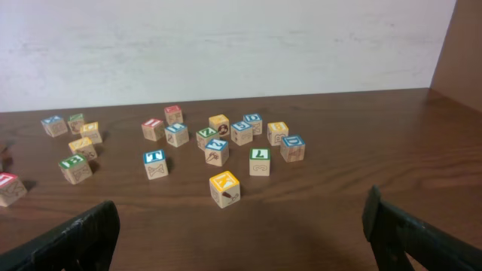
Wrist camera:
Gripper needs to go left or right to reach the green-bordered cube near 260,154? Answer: Right.
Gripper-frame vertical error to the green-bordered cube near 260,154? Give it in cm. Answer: 10.5 cm down.
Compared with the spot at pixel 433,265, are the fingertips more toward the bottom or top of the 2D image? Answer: Top.
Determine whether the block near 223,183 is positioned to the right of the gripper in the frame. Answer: No.
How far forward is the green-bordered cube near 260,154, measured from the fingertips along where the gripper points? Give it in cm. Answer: Around 24.3 cm.
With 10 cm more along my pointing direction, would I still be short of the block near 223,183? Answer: Yes.
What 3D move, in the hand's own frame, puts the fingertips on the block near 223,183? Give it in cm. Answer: 2.1 cm left; 11.4 cm down; 18.5 cm forward.
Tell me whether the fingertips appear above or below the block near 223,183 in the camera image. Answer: Below.
